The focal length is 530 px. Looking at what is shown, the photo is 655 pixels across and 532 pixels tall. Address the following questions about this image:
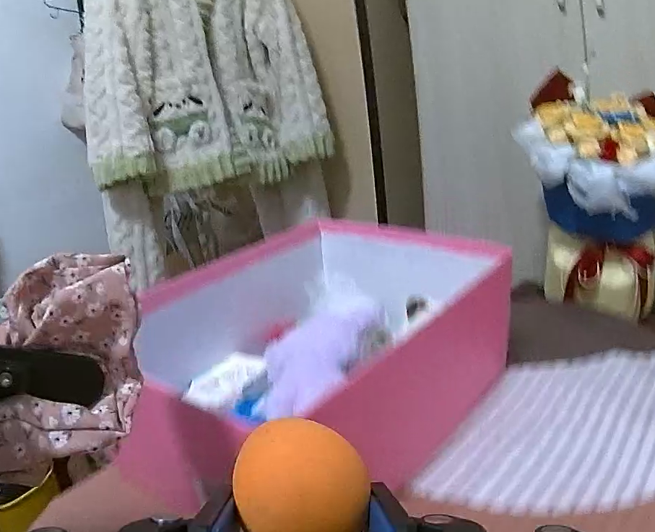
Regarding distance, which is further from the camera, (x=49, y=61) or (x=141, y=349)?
(x=49, y=61)

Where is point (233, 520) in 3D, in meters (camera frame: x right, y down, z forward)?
(-0.023, 0.061, 0.118)

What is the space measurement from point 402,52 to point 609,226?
31.00 inches

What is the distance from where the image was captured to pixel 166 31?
99.6 centimetres

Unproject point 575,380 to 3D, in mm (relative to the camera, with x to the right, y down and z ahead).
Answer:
(213, 89, 417)

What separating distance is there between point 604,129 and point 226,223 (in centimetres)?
114.6

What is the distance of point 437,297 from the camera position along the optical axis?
1.558ft

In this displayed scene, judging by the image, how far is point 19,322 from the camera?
0.558ft

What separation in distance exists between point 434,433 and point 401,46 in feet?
3.84

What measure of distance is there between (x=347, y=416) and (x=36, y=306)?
0.505 feet

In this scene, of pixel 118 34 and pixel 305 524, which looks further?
pixel 118 34

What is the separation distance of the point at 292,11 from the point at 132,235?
0.63 m

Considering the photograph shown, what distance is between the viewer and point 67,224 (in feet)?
4.96

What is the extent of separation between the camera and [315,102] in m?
1.21

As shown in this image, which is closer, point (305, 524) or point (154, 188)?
point (305, 524)

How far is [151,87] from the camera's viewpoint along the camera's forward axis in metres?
1.00

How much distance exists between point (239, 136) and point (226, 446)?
0.98 m

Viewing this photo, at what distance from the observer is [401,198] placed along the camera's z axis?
136.8 centimetres

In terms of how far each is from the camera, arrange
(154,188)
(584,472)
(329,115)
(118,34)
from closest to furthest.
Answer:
(584,472) < (118,34) < (154,188) < (329,115)

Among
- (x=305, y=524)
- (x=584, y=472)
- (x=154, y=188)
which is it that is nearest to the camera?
(x=305, y=524)

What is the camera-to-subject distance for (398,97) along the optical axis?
1314 millimetres

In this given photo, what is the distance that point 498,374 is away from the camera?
17.37 inches

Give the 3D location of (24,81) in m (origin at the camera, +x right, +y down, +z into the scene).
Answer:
(-0.849, -0.581, 1.326)
